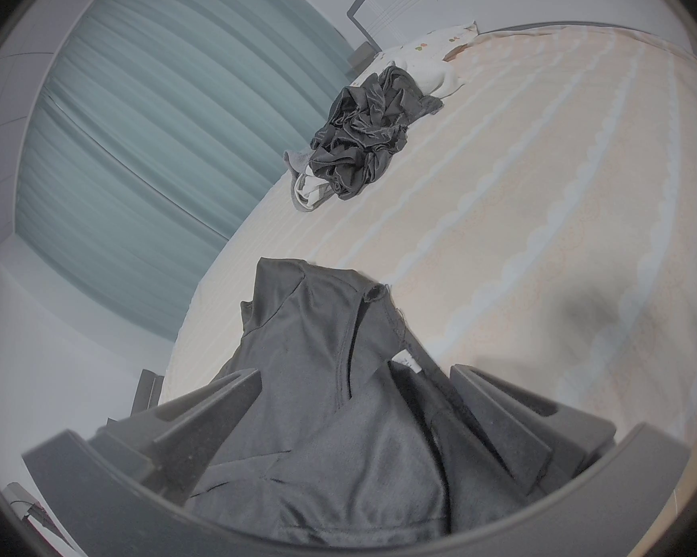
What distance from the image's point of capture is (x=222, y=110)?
963 millimetres

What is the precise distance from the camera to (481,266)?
0.449 feet

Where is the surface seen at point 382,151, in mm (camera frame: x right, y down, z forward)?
(55, -205, 297)

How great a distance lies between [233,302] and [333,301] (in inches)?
15.30

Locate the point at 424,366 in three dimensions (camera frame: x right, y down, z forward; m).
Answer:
(0.051, 0.060, 0.131)

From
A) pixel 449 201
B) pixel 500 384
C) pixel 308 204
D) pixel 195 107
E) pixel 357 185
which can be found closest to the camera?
pixel 500 384

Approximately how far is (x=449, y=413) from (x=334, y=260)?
0.21m

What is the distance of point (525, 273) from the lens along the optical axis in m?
0.11

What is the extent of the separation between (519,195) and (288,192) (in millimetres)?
716

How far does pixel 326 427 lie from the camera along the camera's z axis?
144mm

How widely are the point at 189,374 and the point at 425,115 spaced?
0.90m

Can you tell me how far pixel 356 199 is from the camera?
12.42 inches

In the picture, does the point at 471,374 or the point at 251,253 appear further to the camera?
the point at 251,253

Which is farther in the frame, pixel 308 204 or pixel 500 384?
pixel 308 204

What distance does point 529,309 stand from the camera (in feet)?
0.34

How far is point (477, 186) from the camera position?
0.555 feet

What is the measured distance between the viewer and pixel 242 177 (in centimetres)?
128.4

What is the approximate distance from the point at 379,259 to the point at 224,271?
81.3 cm

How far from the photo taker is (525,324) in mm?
100

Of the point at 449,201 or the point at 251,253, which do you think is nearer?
the point at 449,201

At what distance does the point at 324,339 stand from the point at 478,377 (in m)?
0.15

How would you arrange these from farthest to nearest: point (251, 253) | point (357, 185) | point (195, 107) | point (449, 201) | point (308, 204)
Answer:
point (195, 107)
point (251, 253)
point (308, 204)
point (357, 185)
point (449, 201)

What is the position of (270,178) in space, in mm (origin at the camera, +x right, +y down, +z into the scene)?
(-576, -723, 1361)
